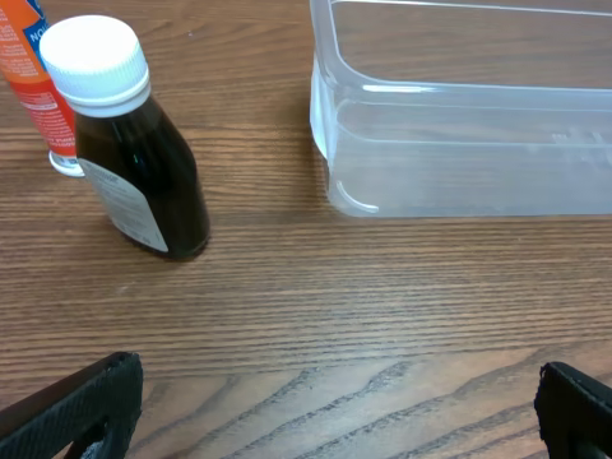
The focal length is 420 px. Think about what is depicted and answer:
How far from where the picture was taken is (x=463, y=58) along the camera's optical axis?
13.19 inches

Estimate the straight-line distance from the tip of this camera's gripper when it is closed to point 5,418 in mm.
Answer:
60

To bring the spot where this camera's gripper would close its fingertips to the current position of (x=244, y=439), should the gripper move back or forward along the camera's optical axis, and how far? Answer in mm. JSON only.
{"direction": "forward", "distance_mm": 79}

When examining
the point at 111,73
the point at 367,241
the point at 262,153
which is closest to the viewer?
the point at 111,73

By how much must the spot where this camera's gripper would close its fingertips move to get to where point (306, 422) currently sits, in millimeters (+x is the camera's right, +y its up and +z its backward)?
(-6, -49, -83)

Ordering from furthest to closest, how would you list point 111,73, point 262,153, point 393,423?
point 262,153 → point 393,423 → point 111,73

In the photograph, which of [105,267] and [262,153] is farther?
[262,153]

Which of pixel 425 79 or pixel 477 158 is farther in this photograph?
pixel 425 79

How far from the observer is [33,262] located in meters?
0.216

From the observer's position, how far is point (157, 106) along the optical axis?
163 mm

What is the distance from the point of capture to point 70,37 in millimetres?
136

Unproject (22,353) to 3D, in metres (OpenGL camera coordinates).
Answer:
(-0.124, -0.055, -0.191)

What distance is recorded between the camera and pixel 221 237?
0.228m

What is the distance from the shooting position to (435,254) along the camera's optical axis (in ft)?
0.748

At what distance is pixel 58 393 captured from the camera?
7.5 centimetres

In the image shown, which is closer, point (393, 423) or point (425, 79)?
point (393, 423)

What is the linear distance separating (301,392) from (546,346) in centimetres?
12.5

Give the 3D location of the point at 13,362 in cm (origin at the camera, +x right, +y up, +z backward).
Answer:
(-12.6, -5.8, -18.8)

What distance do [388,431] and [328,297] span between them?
0.222 feet

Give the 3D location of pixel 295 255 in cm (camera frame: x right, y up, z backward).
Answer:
(-0.5, -1.4, -22.4)

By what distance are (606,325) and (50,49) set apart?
0.892ft

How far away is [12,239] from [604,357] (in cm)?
30.9

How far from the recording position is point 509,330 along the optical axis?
0.204m

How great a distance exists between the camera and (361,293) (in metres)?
0.213

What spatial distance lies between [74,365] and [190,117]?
0.163m

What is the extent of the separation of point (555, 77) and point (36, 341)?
0.398m

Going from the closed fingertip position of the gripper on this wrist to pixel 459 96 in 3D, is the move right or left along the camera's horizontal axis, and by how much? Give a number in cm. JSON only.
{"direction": "right", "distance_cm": 6.0}
